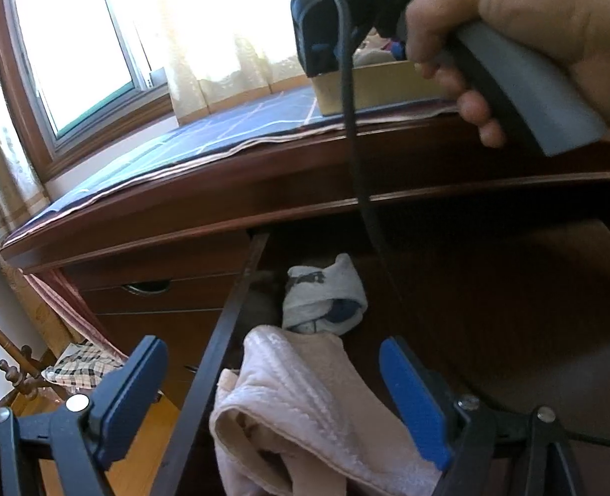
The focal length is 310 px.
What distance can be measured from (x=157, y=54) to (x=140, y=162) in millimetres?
713

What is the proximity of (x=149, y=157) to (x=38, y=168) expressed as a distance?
3.597 feet

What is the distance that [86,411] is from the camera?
0.056m

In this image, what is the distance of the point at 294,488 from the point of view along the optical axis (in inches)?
3.03

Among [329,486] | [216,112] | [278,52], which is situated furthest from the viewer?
[216,112]

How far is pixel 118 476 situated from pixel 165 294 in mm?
793

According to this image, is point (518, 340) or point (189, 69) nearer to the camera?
point (518, 340)

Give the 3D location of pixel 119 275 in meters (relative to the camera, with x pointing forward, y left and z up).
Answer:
(0.311, 0.217, -0.031)

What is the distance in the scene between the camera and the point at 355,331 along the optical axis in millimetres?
233

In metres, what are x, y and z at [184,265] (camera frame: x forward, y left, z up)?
(0.286, 0.119, -0.017)

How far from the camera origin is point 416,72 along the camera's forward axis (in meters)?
0.178

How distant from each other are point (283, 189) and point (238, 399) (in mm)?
143

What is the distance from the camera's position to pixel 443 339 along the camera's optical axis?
20.5cm

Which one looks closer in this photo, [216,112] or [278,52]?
[278,52]

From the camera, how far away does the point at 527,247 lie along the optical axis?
259mm

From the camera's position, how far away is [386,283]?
10.73 inches

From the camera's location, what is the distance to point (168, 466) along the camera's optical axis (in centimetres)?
9.1

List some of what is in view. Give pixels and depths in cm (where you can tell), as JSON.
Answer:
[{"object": "cable", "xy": [356, 157]}, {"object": "open drawer", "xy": [505, 315], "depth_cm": 20.4}, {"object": "pale pink folded garment", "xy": [311, 430], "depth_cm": 8.0}]
